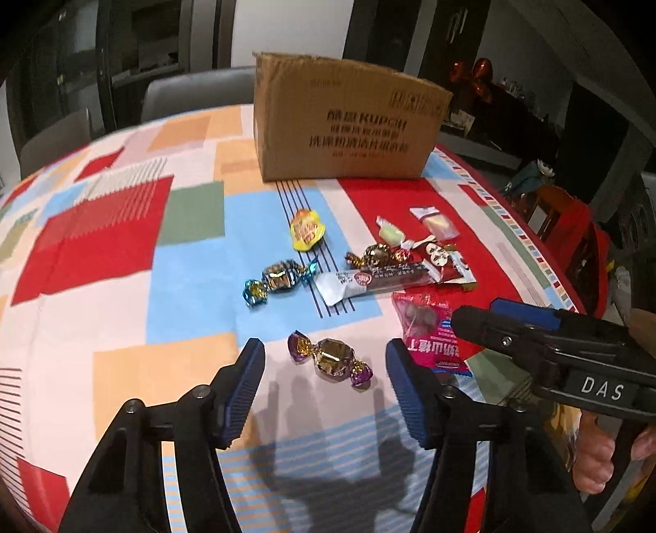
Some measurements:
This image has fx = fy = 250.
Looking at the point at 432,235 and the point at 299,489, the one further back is the point at 432,235.
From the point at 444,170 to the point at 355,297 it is 35.8 centimetres.
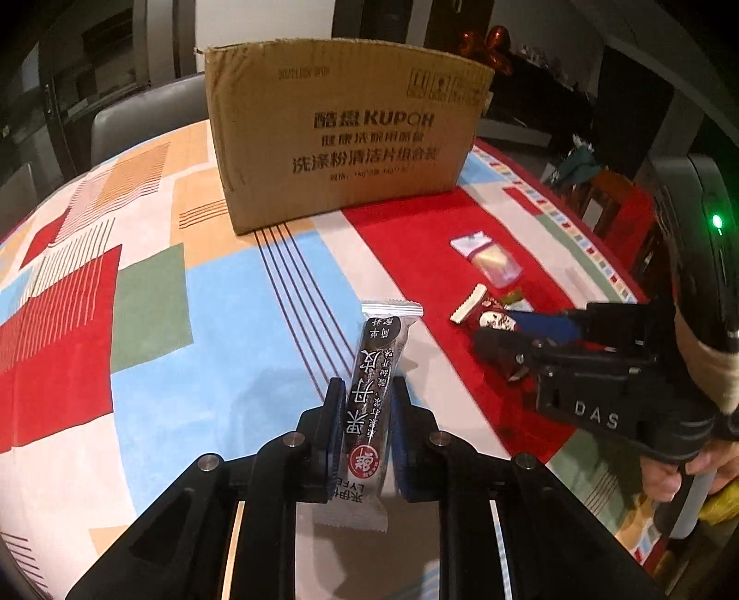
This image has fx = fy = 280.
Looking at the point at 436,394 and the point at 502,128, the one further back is the point at 502,128.
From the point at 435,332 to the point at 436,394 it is 4.3 centimetres.
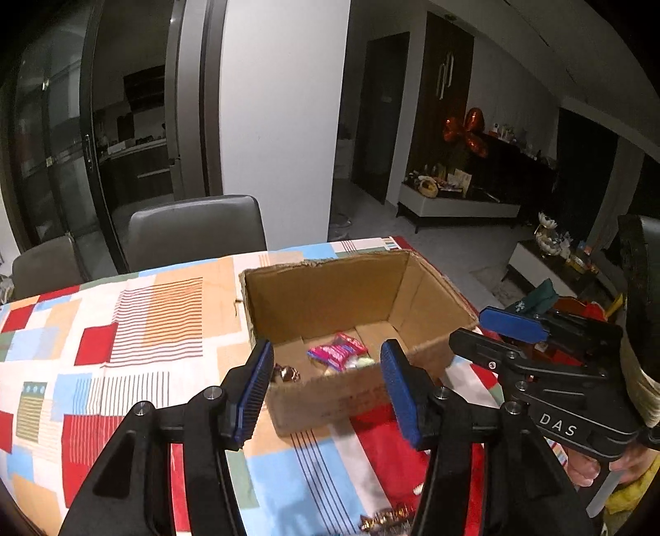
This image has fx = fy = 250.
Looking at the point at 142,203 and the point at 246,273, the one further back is the point at 142,203.
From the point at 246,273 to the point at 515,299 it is 214.7 centimetres.
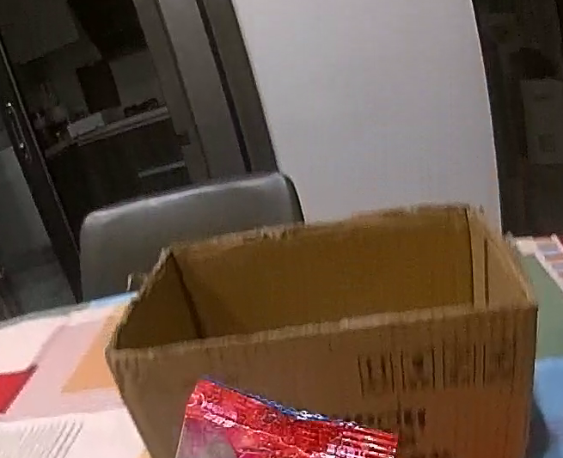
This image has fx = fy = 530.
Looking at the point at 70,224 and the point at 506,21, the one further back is the point at 506,21.
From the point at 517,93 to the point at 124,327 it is 350.1 centimetres.
